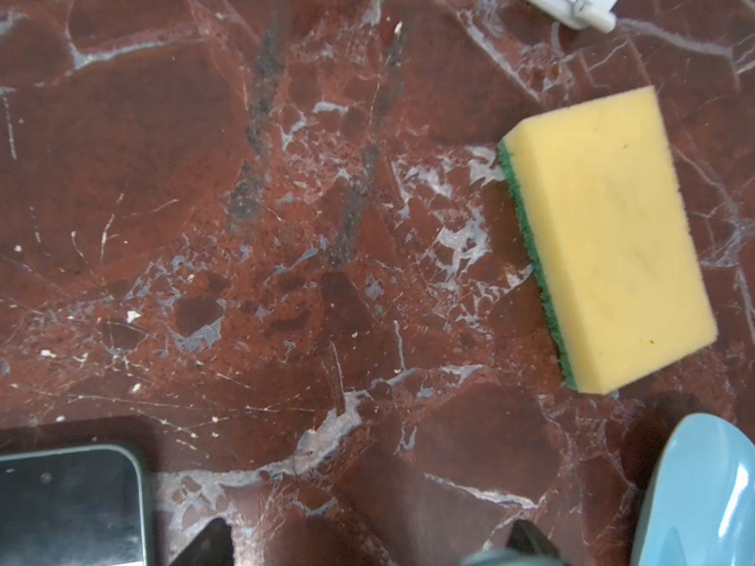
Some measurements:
Assuming the phone at column 17, row 537 stays put, should the sponge at column 587, row 157 be carried down or up in the picture to reach it? Down
The blue scoop at column 706, row 504 stays put; if you carried the phone at column 17, row 537 there, would you move it right or left across the image? Right
Vertically in the frame, which direction is the sponge at column 587, row 157 from the blue scoop at column 706, row 504: down or up? Up
Moving the blue scoop at column 706, row 504 horizontally to reach the sponge at column 587, row 157: right or left? Left
Would the gripper, opening to 16 centimetres, be too small for the sponge at column 587, row 157? (Y/N) N
To get to the blue scoop at column 706, row 504, which way along the depth axis does the phone at column 17, row 537 move, closer to the camera or farther from it? Farther
